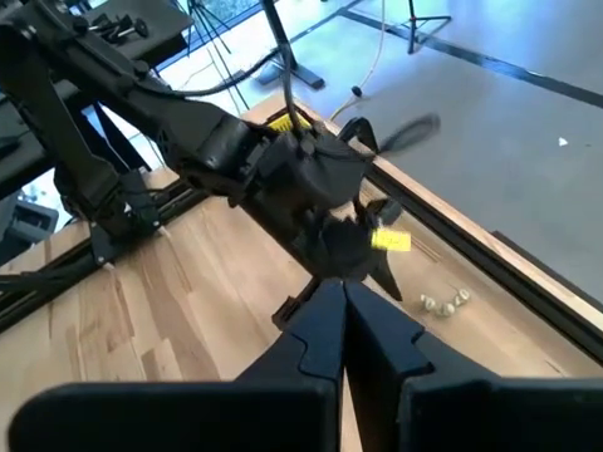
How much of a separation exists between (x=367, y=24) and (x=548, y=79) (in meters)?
1.373

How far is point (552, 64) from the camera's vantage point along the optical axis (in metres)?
1.902

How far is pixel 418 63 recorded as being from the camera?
229.4cm

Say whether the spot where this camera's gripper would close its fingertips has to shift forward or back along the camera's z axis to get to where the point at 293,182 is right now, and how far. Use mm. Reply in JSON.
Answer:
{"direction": "forward", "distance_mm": 226}

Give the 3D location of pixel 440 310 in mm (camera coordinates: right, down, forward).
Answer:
(153, 94, 446)

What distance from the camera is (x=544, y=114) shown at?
1.715 metres

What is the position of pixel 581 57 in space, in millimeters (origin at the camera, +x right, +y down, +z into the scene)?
(1308, -791, 1863)

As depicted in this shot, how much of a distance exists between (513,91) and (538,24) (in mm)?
595

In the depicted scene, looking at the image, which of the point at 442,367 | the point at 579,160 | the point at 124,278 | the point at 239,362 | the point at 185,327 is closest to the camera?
the point at 442,367

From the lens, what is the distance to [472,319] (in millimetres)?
427

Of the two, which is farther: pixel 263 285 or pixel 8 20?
pixel 263 285

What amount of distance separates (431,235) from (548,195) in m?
1.204

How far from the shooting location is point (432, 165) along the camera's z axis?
69.07 inches

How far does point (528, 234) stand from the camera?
4.560 ft

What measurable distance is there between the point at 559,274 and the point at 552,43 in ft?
4.519

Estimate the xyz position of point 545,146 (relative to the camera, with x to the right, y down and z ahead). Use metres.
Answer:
(0.980, -0.320, 1.604)

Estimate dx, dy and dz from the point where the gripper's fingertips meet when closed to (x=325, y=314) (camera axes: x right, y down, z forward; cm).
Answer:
(-0.7, -0.1, -2.8)

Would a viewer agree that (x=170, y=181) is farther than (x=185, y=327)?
Yes

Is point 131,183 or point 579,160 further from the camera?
point 579,160

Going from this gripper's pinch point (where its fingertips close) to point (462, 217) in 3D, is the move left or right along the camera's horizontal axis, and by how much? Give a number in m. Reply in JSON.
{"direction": "right", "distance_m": 0.190}

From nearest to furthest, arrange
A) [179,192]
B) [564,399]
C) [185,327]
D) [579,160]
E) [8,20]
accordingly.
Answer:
[564,399]
[8,20]
[185,327]
[179,192]
[579,160]

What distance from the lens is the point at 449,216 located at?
50.8cm

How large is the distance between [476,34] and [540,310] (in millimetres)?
2344

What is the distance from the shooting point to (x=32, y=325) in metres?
0.666

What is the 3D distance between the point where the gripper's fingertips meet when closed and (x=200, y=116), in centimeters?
31.9

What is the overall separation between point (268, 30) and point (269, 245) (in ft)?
10.025

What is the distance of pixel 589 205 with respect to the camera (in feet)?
4.511
